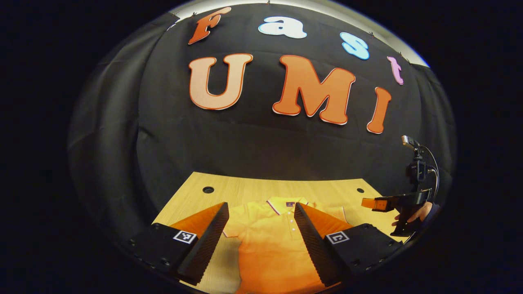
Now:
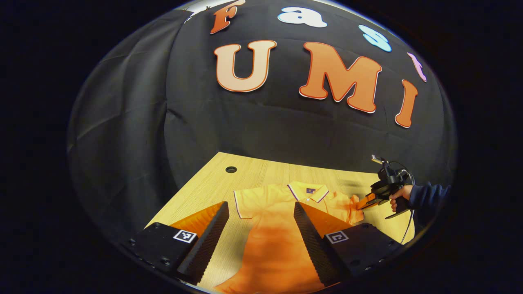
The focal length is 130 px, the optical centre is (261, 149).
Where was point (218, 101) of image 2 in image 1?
[191, 119]
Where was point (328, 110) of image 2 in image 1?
[301, 125]
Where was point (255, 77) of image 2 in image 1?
[229, 94]
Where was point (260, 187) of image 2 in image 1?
[240, 205]
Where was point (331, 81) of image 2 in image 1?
[305, 96]
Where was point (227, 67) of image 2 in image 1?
[201, 83]
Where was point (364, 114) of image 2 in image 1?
[336, 126]
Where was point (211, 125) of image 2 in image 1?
[184, 144]
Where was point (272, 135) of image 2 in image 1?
[246, 153]
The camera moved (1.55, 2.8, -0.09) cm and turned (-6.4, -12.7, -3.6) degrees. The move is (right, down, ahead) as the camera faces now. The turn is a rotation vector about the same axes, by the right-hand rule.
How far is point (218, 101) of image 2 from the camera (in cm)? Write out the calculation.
Match in image 1: (191, 119)
Lens distortion: too large to triangulate
Estimated depth: about 63.6 cm
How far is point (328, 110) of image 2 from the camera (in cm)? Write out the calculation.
Match in image 1: (301, 125)
Lens distortion: too large to triangulate
Estimated depth: about 54.0 cm
